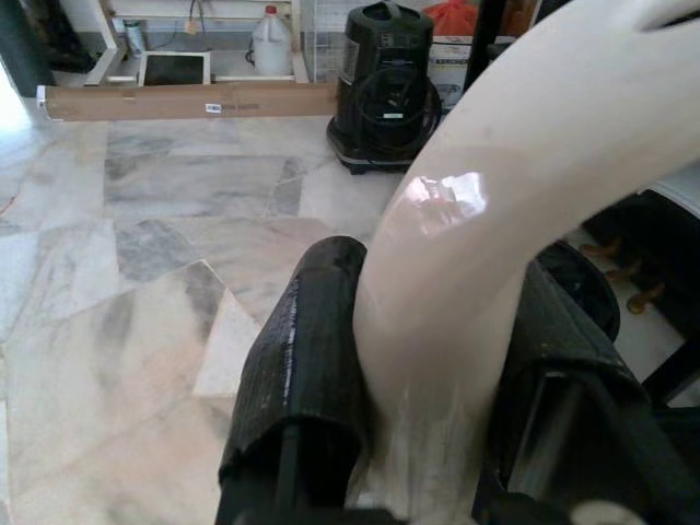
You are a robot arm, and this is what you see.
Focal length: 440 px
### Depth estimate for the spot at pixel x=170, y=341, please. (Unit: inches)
From the lens, the spot at pixel x=170, y=341 is about 35.1 in away.

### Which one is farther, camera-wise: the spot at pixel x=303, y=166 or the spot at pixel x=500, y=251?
Of the spot at pixel x=303, y=166 and the spot at pixel x=500, y=251, the one farther from the camera is the spot at pixel x=303, y=166.

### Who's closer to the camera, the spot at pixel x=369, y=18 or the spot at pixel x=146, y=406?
Of the spot at pixel x=369, y=18 and the spot at pixel x=146, y=406, the lower depth value goes to the spot at pixel x=146, y=406.

